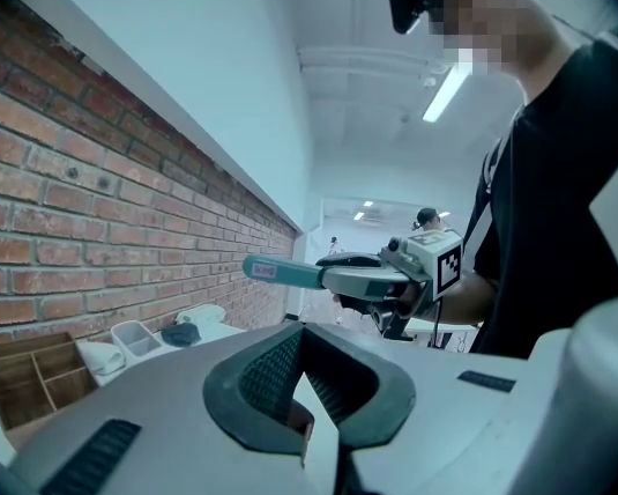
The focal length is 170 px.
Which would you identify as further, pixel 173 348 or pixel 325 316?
pixel 325 316

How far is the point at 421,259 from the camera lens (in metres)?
0.200

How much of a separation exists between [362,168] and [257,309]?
2.396m

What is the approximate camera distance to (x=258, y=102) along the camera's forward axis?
0.617m

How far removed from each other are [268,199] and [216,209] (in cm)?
38.2

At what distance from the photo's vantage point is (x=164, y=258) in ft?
1.468

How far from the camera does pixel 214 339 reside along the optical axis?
48.3cm

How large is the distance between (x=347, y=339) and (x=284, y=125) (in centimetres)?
129.1

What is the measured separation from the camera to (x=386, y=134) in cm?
229.9

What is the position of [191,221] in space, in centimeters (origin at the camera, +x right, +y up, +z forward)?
(-42.4, 9.2, 54.7)

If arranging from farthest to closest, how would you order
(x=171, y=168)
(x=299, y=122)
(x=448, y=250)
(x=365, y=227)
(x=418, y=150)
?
(x=365, y=227), (x=418, y=150), (x=299, y=122), (x=171, y=168), (x=448, y=250)

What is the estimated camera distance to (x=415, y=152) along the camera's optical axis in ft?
7.816

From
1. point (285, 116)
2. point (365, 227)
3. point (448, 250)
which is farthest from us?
point (365, 227)

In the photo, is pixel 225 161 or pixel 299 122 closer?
pixel 225 161

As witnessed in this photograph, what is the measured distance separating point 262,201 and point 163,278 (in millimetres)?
756

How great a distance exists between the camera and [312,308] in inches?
119.97

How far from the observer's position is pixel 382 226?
4534 millimetres

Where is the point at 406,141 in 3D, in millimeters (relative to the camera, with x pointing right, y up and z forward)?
(1618, 1718, 2404)

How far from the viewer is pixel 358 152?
2.492 metres

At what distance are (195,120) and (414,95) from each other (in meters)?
2.315

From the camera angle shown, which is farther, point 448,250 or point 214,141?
point 214,141

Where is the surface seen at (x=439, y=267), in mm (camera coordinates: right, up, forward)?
(156, -25, 183)

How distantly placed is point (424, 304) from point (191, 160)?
0.725 m
